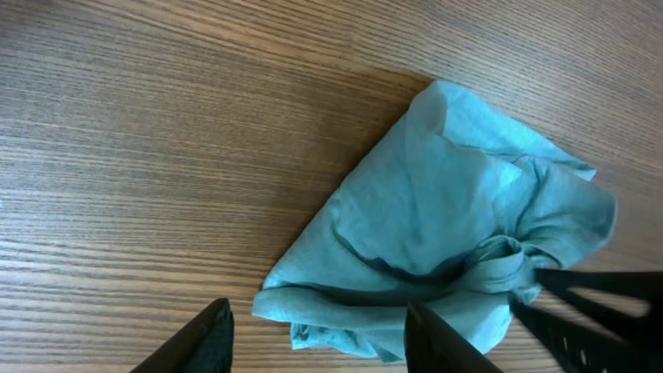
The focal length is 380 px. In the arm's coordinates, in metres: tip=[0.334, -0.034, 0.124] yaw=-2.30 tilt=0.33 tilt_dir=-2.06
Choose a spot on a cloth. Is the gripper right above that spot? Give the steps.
Cloth: at (466, 205)
Where the gripper would land: (244, 156)
Gap right in the picture ≈ 0.118 m
Gap up in the picture ≈ -0.025 m
Picture right, in the arm's axes = (cos(yaw), sin(yaw)) = (cos(-2.30), sin(-2.30)) = (-0.666, -0.746)
Picture up, in the arm's axes = (-sin(yaw), cos(yaw)) = (0.746, -0.666)
Move = gap right × picture right + gap up × picture up = 0.118 × (-0.666, -0.746) + (-0.025) × (0.746, -0.666) = (-0.097, -0.071) m
Goal = tip + move = (0.334, -0.034) + (-0.097, -0.071) = (0.237, -0.105) m
Distance to move = √((-0.097)² + (-0.071)²) = 0.120 m
Lined up (within 0.02 m)? 0.120 ≥ 0.02, so no
